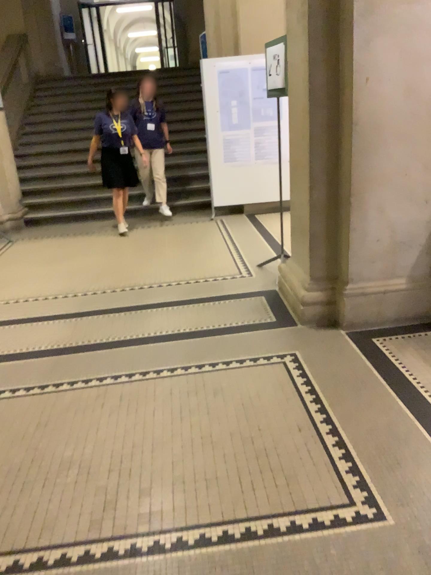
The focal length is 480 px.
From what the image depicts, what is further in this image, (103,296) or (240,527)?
(103,296)

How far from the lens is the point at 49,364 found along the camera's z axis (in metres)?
2.94

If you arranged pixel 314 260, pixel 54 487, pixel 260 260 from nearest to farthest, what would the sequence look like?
pixel 54 487
pixel 314 260
pixel 260 260

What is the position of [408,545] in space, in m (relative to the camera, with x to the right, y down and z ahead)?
(0.64, 0.87, 1.58)

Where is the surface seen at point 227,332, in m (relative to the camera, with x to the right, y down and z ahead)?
(0.08, 0.34, 3.21)

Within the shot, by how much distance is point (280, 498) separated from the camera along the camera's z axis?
181 cm

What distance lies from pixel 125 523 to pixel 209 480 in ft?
1.16

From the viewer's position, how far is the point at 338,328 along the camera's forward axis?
3.12 meters

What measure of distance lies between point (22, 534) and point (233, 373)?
131cm

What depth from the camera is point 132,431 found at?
2.26 meters

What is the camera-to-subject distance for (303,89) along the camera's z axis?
302 cm

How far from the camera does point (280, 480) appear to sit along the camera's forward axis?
74.4 inches

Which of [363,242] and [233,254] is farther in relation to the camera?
[233,254]

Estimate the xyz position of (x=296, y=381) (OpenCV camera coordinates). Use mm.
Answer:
(432, 531, 2549)

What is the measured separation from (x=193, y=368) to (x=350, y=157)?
1508 millimetres

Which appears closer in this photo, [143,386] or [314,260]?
[143,386]

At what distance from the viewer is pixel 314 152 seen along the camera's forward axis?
2961 mm

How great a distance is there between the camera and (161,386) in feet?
8.59

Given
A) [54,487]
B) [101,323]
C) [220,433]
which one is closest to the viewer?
[54,487]

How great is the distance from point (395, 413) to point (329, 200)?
137 centimetres

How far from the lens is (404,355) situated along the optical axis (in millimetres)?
2717

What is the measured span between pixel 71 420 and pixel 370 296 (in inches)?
75.1

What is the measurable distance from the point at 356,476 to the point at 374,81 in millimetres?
2016
